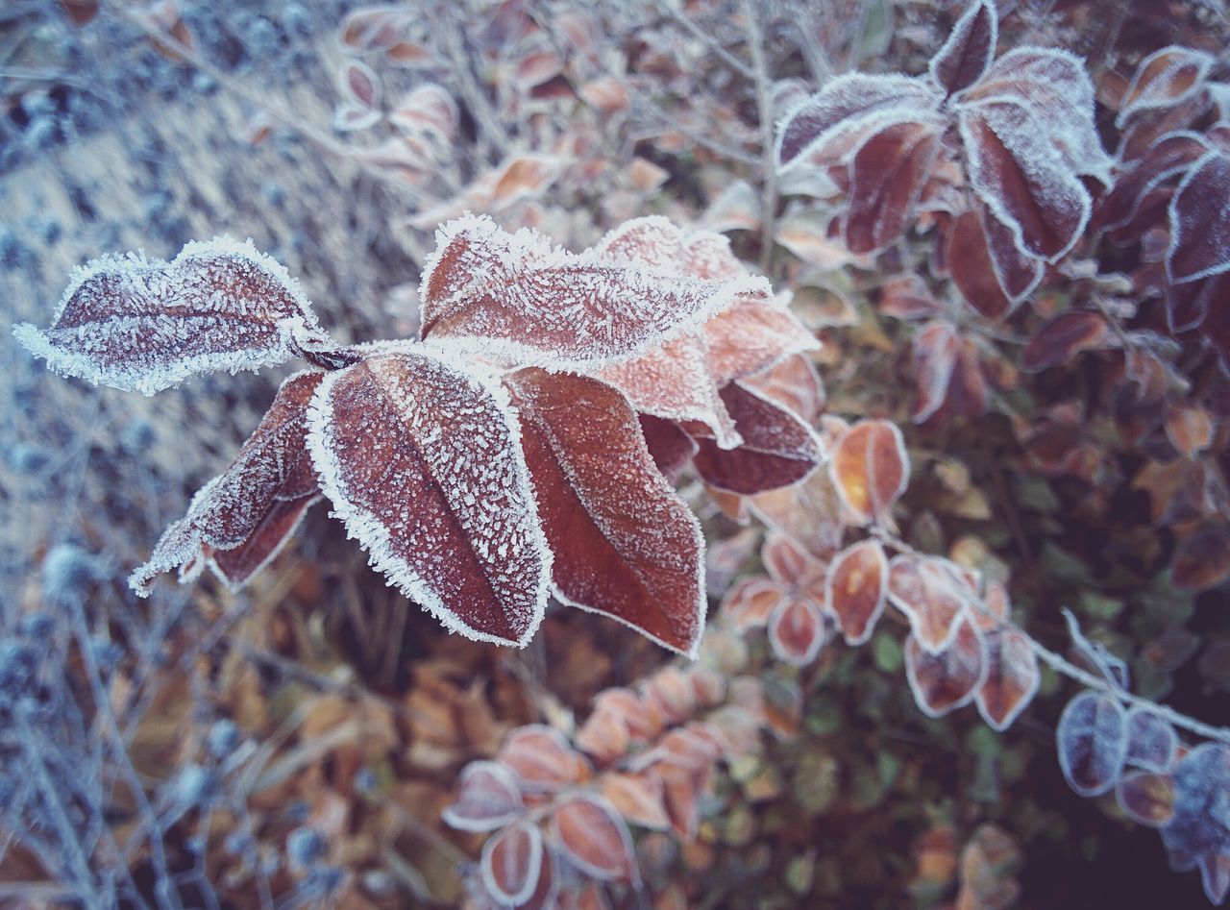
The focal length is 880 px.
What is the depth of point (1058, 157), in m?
0.18
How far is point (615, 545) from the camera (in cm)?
14.8
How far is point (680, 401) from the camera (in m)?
0.15
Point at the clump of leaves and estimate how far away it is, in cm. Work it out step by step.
Pixel: (464, 413)
Endpoints: (21, 339), (815, 444)
Size in the image = √((815 − 21)² + (444 − 339)²) = 801 px
Actual size ≈ 12.3 cm
Depth = focal length × actual size ÷ size in the image = 880 × 12.3 ÷ 801 = 13.5 cm
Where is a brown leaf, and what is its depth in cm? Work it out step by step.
Pixel: (437, 487)
Endpoints: (363, 361), (526, 642)
Size in the image = √((526 − 363)² + (642 − 361)²) = 325 px
Actual size ≈ 4.6 cm
Depth = focal length × actual size ÷ size in the image = 880 × 4.6 ÷ 325 = 12.5 cm
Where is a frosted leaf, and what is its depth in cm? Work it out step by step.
Pixel: (560, 299)
Endpoints: (422, 286), (767, 297)
Size in the image = √((767 − 422)² + (297 − 286)²) = 345 px
Actual size ≈ 5.3 cm
Depth = focal length × actual size ÷ size in the image = 880 × 5.3 ÷ 345 = 13.5 cm
